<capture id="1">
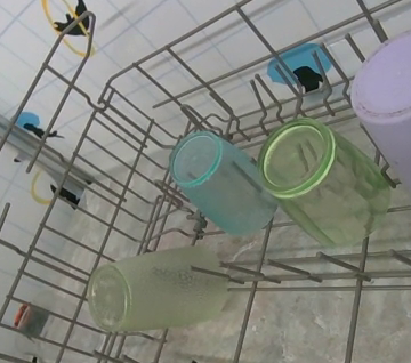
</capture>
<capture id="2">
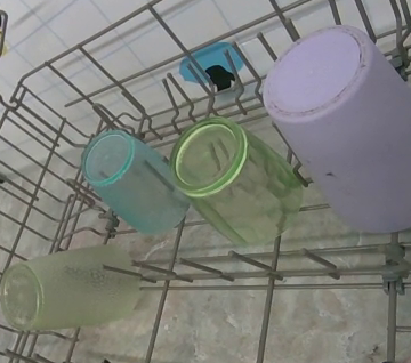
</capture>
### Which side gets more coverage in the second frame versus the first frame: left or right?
right

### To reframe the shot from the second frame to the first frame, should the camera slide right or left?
left

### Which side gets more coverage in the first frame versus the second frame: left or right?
left

